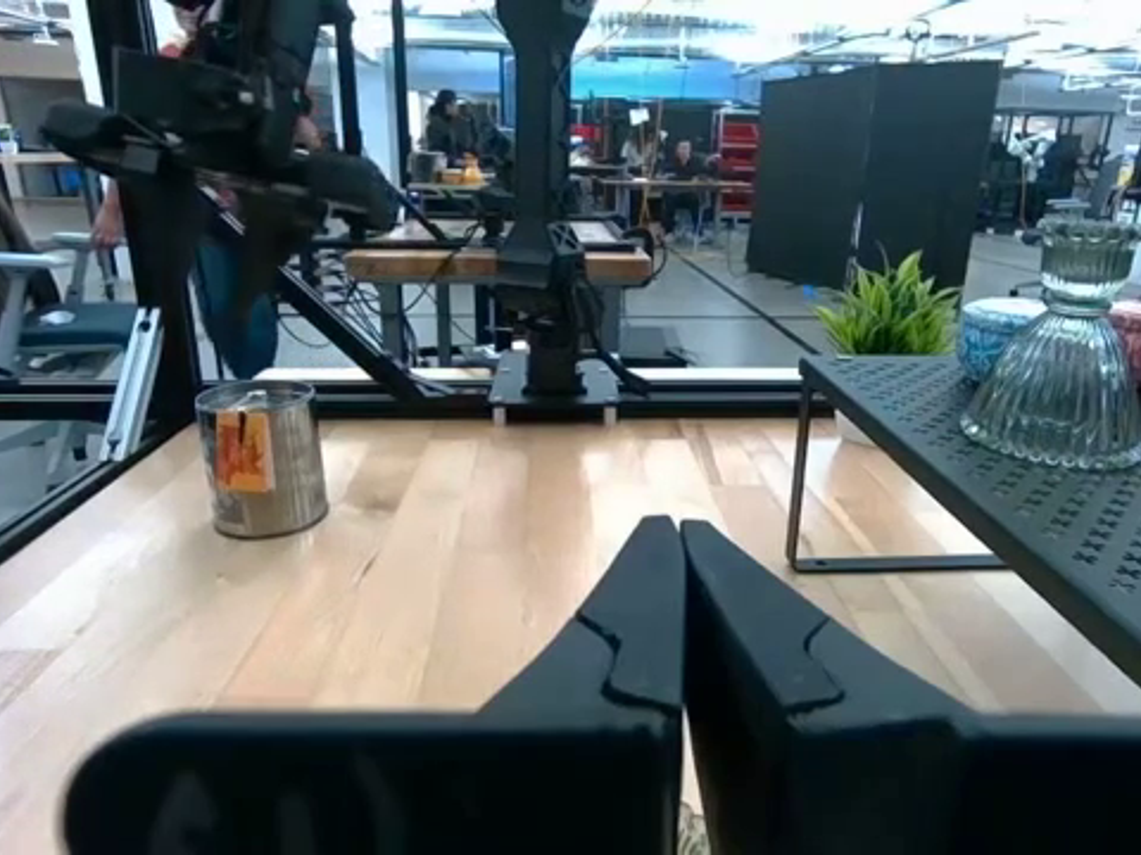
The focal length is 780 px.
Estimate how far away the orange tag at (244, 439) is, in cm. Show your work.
Physical span ≈ 5.3 cm
Endpoints: (244, 412), (244, 490)
Span in pixels = 490 − 412 = 78 px
Distance from the camera = focal length × physical span / span in pixels = 780 × 5.3 / 78 = 53.0 cm
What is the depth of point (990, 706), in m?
0.372
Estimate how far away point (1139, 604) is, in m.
0.204
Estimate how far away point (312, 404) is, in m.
0.526
